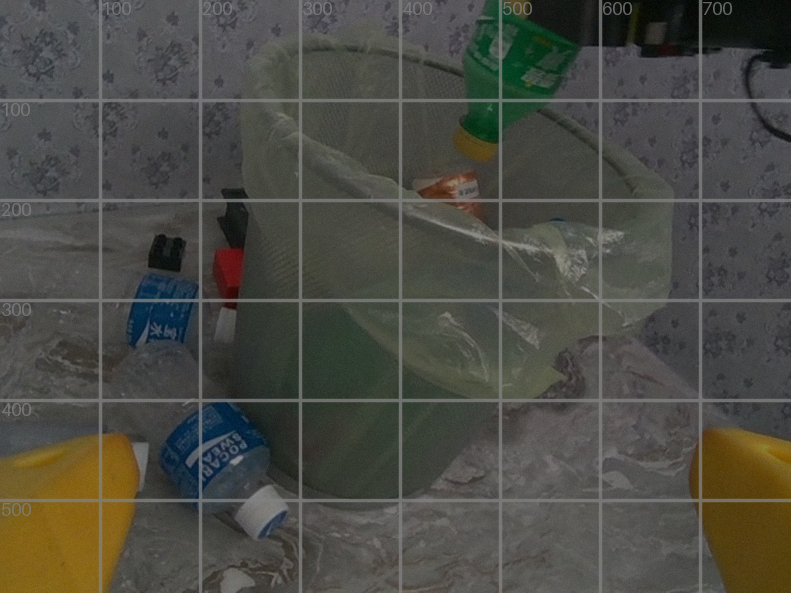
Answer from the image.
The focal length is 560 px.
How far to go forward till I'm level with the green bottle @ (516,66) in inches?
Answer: 10.0 in
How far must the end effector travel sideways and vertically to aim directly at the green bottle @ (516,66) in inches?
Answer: right 2.3 in, up 1.4 in
